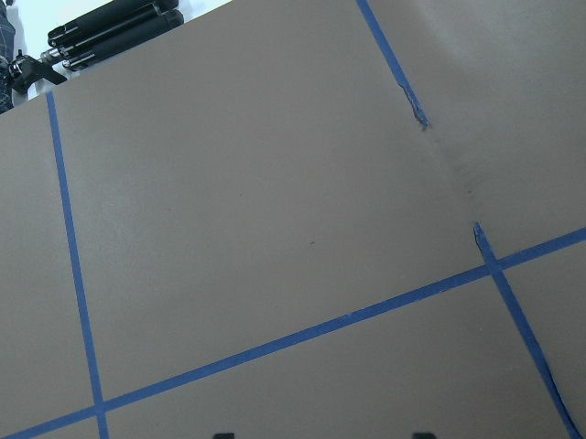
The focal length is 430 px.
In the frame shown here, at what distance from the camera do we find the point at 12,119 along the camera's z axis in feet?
1.837

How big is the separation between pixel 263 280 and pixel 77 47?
48.7cm

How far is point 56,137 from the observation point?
0.534 meters

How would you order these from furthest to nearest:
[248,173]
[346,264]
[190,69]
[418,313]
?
[190,69], [248,173], [346,264], [418,313]

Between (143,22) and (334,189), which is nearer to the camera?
(334,189)

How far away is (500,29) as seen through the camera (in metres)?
0.426

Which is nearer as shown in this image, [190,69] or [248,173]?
[248,173]

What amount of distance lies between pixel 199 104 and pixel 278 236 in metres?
0.188

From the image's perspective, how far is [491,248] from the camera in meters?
0.378

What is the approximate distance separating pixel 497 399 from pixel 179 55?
0.494m

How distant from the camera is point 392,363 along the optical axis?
375 millimetres

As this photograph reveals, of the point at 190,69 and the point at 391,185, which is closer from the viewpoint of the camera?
the point at 391,185

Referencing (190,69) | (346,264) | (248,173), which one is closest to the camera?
(346,264)

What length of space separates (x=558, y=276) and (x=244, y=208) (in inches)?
11.60

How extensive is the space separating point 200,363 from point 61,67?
52.4cm

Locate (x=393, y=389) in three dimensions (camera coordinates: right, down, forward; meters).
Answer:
(0.087, 0.145, 0.370)

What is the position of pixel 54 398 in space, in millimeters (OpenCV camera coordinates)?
(-252, 186, 447)

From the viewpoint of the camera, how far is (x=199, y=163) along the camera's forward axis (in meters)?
0.474

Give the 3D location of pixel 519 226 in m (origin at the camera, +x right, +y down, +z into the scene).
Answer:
(0.200, 0.004, 0.377)

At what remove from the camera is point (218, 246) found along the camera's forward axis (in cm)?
44.3

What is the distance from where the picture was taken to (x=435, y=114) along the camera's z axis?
16.57 inches

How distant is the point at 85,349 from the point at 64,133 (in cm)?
26.8

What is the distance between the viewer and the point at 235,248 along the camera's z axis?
0.438 m
